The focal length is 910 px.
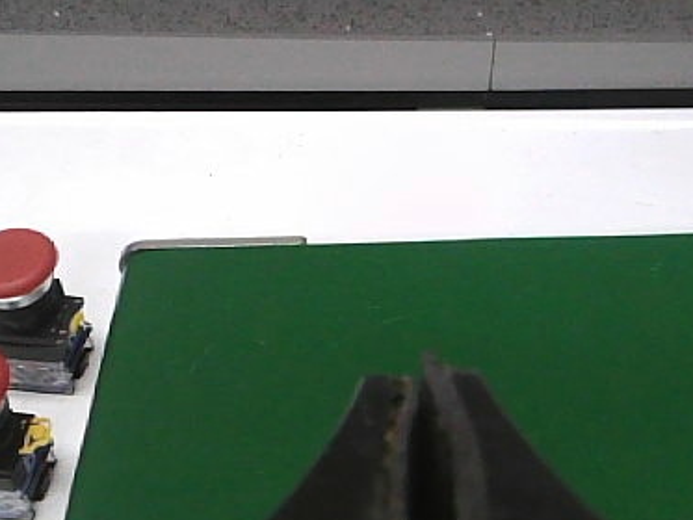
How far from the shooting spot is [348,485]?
0.088 meters

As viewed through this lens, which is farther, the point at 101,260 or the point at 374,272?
the point at 101,260

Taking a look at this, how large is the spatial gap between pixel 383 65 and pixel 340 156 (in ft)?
0.214

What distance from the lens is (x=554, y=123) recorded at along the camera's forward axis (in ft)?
1.851

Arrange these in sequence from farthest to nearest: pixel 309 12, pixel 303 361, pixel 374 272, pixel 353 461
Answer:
pixel 309 12
pixel 374 272
pixel 303 361
pixel 353 461

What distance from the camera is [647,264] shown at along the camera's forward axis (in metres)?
0.385

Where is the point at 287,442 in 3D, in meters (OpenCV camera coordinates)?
(-0.021, 0.065, 0.333)

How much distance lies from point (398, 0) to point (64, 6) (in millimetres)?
191

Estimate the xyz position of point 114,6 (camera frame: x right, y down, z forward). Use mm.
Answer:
(-133, -146, 531)

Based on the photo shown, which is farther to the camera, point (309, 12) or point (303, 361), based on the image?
point (309, 12)

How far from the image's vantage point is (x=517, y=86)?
1.874ft

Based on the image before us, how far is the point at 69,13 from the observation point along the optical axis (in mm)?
536

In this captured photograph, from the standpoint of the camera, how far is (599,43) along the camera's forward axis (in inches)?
21.35

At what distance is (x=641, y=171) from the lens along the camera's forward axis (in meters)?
0.530

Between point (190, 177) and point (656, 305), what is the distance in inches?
11.14

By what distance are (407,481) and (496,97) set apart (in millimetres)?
505

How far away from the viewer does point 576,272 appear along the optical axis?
384 mm

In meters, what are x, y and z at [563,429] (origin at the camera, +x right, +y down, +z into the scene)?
(0.079, 0.062, 0.331)

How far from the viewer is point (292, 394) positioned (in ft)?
1.139

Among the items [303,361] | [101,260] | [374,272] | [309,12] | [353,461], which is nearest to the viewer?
[353,461]

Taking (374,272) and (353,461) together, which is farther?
(374,272)

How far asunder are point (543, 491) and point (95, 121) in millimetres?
529

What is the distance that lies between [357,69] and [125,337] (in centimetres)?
26.2
